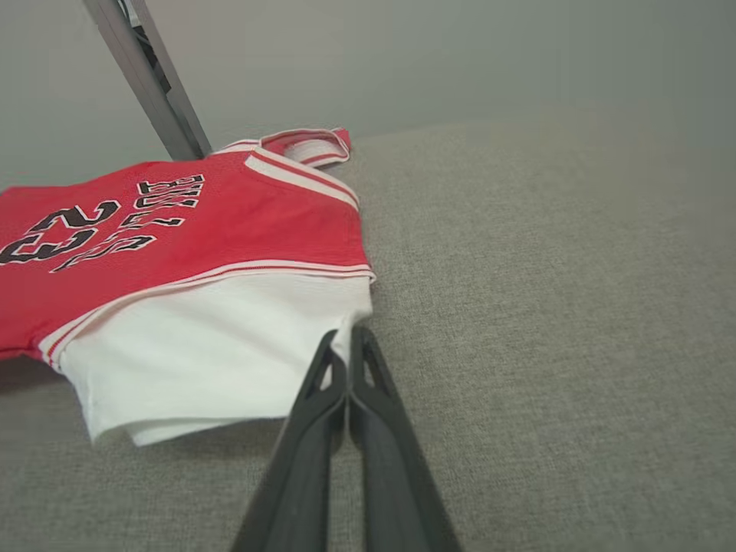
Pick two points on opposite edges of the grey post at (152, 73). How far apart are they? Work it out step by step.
Physical size ≈ 7.2 cm
Opposite edges: (129, 86), (173, 63)
Size in pixels = √((173 - 129)² + (86 - 63)²) = 50 px
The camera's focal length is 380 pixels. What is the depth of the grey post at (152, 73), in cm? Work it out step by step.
Depth = focal length · physical size / size in pixels = 380 · 7.2 / 50 = 54.7 cm
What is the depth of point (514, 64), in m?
0.51
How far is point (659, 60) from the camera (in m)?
0.49
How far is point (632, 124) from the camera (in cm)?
28.4
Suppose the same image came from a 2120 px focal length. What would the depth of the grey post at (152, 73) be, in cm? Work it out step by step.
Depth = focal length · physical size / size in pixels = 2120 · 7.2 / 50 = 305.3 cm
